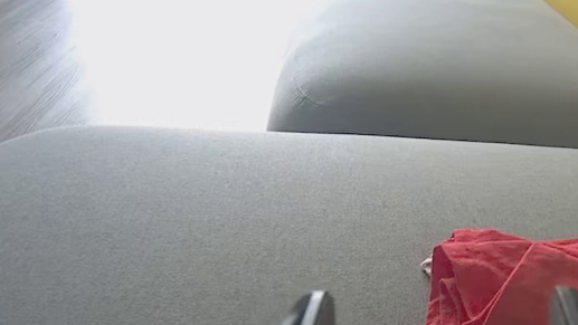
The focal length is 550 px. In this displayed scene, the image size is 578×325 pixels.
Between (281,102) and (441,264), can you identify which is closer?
(441,264)

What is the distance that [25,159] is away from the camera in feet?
1.65

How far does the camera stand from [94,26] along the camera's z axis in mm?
2031

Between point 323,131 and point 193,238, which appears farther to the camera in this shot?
point 323,131

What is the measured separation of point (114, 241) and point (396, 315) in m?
0.18

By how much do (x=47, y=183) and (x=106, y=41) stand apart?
1.53 metres

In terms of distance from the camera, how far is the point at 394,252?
349 mm

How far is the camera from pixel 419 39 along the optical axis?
816 mm

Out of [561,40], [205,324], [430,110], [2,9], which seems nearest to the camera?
[205,324]

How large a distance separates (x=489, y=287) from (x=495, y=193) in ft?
0.51

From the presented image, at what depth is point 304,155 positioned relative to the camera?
0.48 metres

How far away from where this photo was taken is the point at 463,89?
69.2 centimetres

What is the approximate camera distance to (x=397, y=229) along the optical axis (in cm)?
37.2

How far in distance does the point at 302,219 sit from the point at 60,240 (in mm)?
148

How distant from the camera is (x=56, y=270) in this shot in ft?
1.16

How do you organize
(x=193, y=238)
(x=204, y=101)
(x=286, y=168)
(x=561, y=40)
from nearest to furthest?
(x=193, y=238) → (x=286, y=168) → (x=561, y=40) → (x=204, y=101)

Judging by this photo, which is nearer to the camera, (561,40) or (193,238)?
(193,238)

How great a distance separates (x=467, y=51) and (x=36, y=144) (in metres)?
0.55

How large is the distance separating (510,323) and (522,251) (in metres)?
0.06

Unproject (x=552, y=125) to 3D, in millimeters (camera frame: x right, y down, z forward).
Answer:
(338, -55, 671)

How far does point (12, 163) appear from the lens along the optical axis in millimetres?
496

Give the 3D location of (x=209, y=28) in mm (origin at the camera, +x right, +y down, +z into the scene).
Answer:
(-245, -438, 2048)

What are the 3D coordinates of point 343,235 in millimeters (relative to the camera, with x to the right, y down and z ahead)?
(36, 48, 367)
